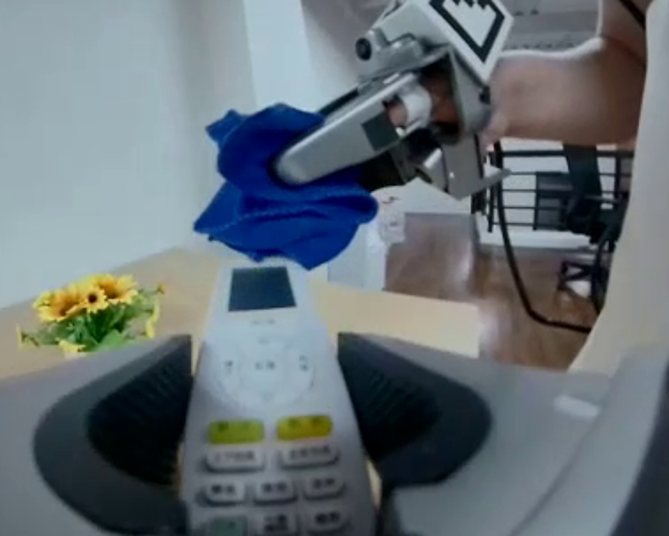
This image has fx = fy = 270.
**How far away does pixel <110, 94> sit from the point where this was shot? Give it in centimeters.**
It's 52.9 centimeters away.

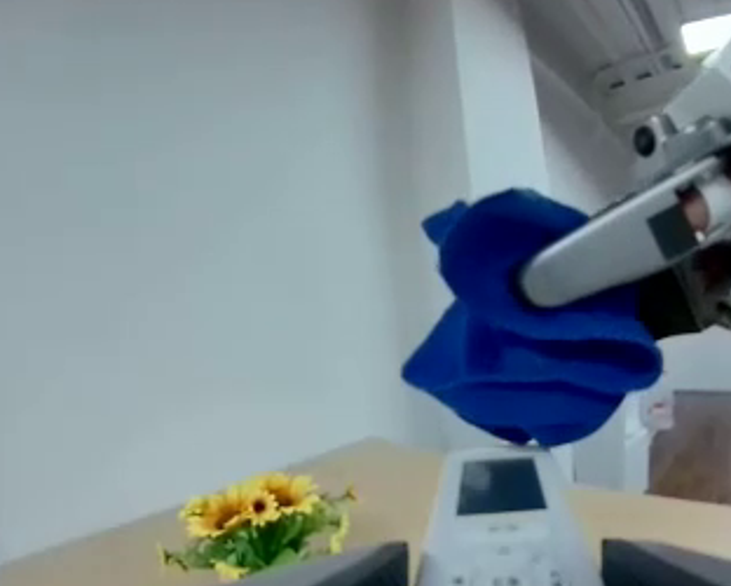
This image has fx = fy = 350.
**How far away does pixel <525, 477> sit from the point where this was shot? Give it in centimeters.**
It's 11.1 centimeters away.

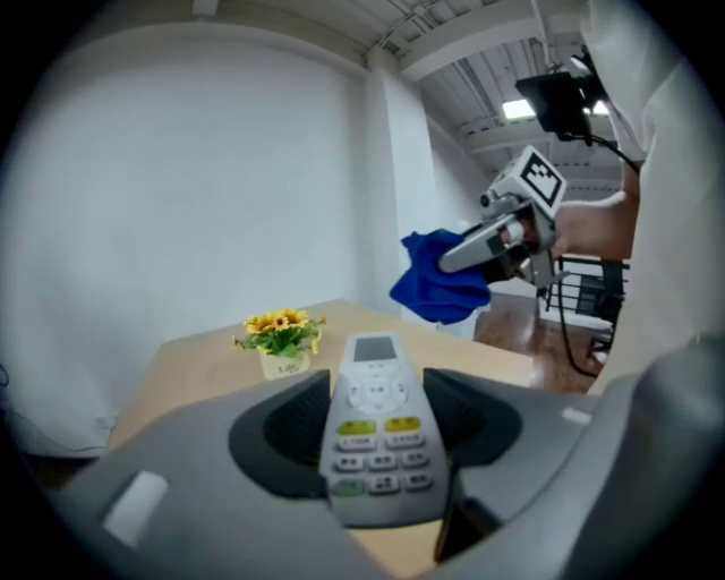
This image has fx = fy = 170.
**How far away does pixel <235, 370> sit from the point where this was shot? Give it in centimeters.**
It's 37.9 centimeters away.

